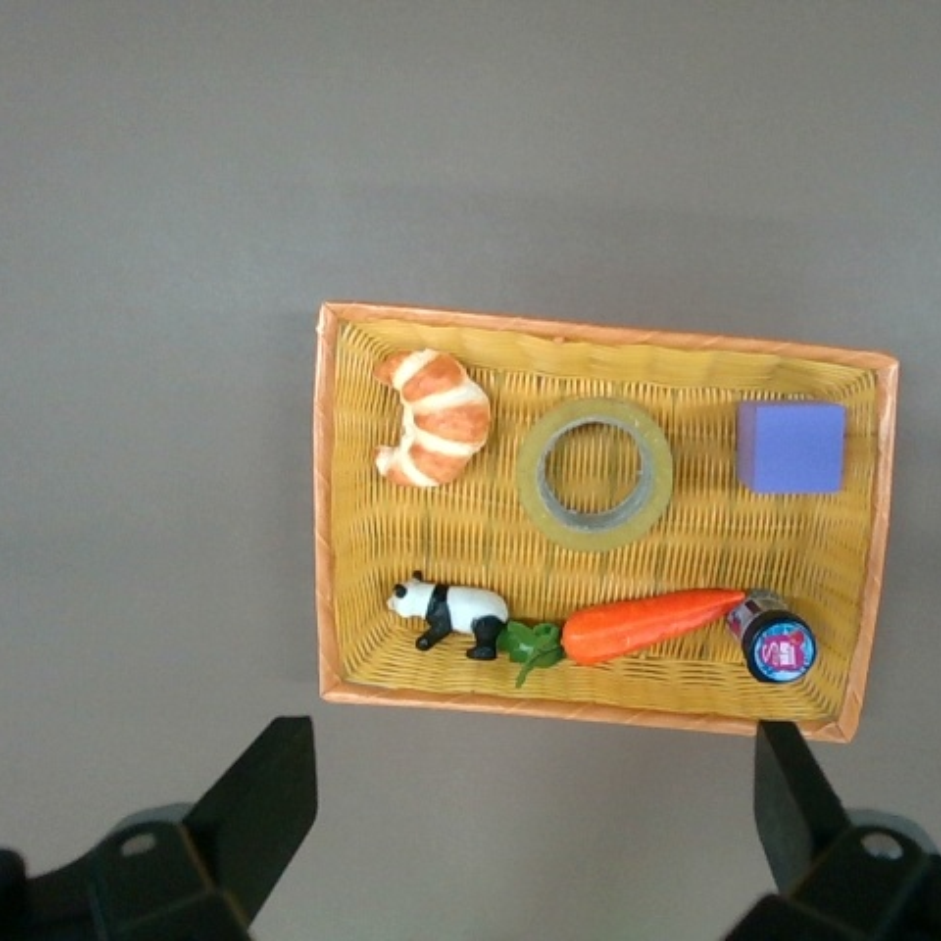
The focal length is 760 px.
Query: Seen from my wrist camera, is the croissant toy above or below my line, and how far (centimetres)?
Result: up by 8.3
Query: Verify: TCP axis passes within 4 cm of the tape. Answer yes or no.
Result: yes
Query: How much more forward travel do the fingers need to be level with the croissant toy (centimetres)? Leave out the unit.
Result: 37.6
